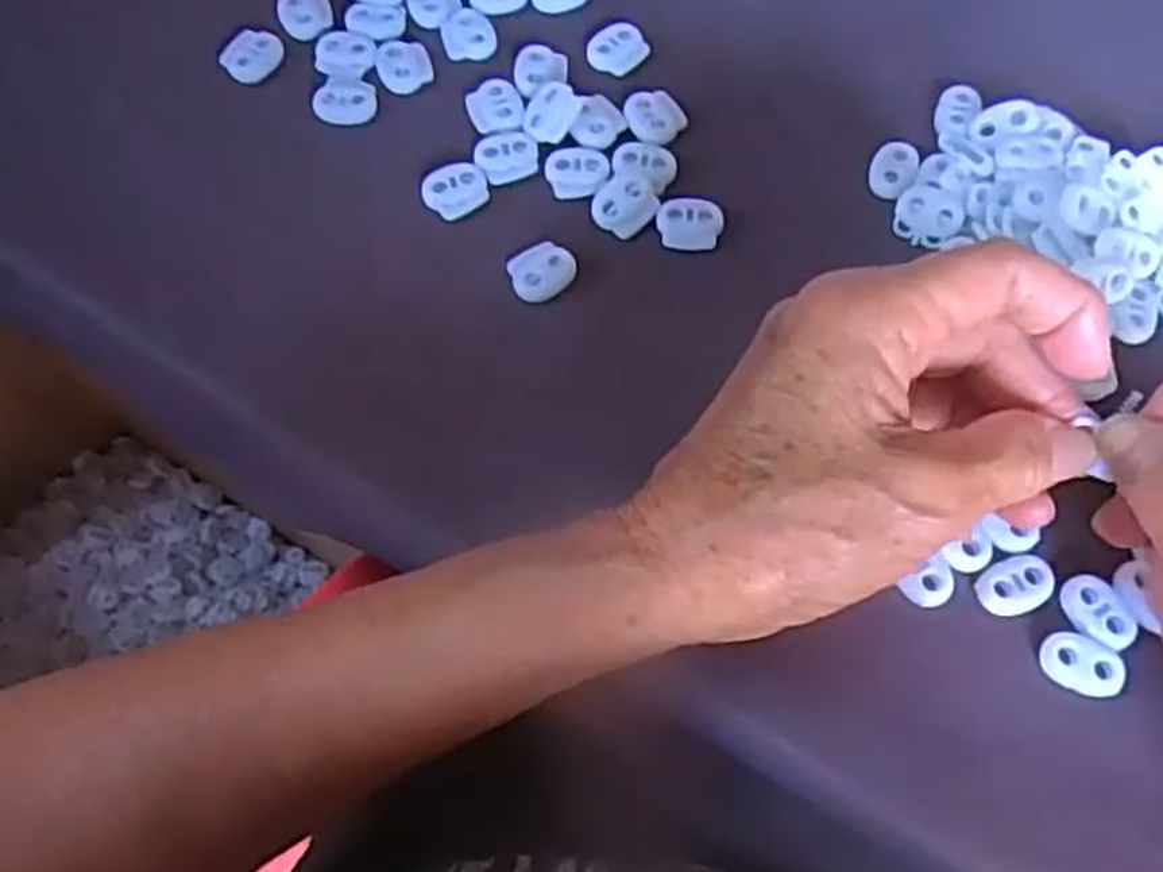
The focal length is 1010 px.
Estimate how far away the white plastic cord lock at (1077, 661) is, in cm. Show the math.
Edge pixels: (1039, 649), (1125, 683)
Physical size ≈ 2.6 cm
Size in pixels = √((1125 - 1039)² + (683 - 649)²) = 92 px
Distance = focal length · physical size / size in pixels = 1010 · 2.6 / 92 = 28.5 cm
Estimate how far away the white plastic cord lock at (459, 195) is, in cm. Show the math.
Edge pixels: (426, 206), (484, 174)
Physical size ≈ 2.3 cm
Size in pixels = √((484 - 426)² + (206 - 174)²) = 66 px
Distance = focal length · physical size / size in pixels = 1010 · 2.3 / 66 = 35.2 cm
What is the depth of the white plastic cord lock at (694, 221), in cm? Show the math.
Edge pixels: (655, 224), (724, 224)
Physical size ≈ 2.4 cm
Size in pixels = 724 - 655 = 69 px
Distance = focal length · physical size / size in pixels = 1010 · 2.4 / 69 = 35.1 cm
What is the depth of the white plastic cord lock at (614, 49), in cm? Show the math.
Edge pixels: (590, 66), (641, 32)
Physical size ≈ 2.3 cm
Size in pixels = √((641 - 590)² + (66 - 32)²) = 61 px
Distance = focal length · physical size / size in pixels = 1010 · 2.3 / 61 = 38.1 cm
